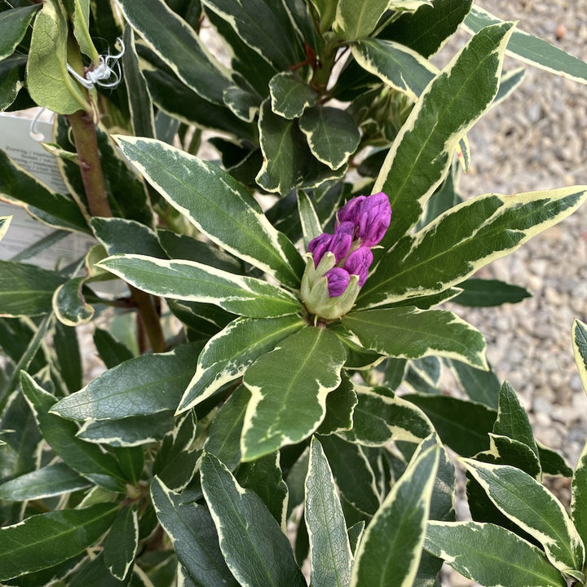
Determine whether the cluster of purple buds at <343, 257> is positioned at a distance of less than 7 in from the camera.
No
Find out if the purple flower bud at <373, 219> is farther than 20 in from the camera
No
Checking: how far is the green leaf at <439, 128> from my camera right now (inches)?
15.9
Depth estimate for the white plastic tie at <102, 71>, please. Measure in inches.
16.5
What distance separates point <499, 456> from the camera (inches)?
16.6
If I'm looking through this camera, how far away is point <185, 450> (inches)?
17.5
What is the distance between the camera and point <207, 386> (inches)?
15.0
